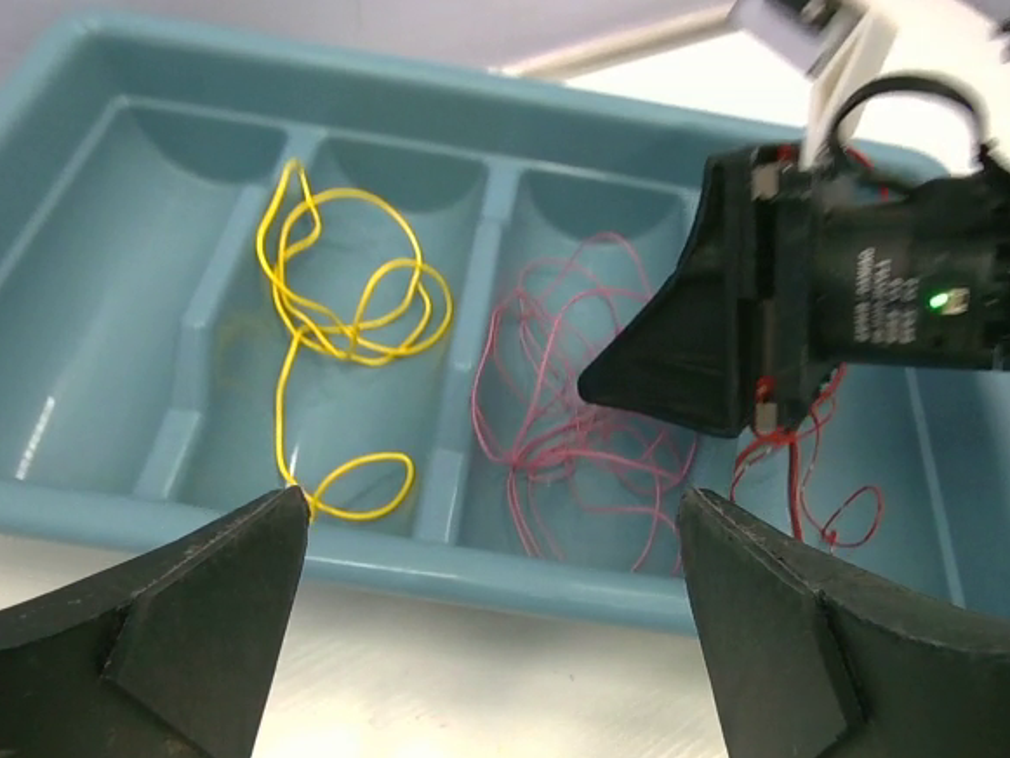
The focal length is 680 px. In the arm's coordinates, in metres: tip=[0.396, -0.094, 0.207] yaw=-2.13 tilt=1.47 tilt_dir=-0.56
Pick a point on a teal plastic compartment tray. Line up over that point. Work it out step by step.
Teal plastic compartment tray: at (120, 338)
Spot straight below the gripper: (476, 690)
Gap right in the image: about -0.198 m
Gap up in the image: about 0.172 m
Image right, in the arm's axes = (cos(yaw), sin(yaw)) = (cos(-2.13), sin(-2.13)) = (-0.531, -0.848)
Image up, in the arm's axes = (-sin(yaw), cos(yaw)) = (0.848, -0.531)
Move = gap right * image right + gap up * image up = -0.198 * (-0.531, -0.848) + 0.172 * (0.848, -0.531) = (0.251, 0.077) m
Target = tip + move = (0.396, -0.094) + (0.251, 0.077) = (0.647, -0.017) m
Distance to move = sqrt(0.251^2 + 0.077^2) = 0.263 m
Lined up already (within 0.02 m)? 0.263 >= 0.02, so no
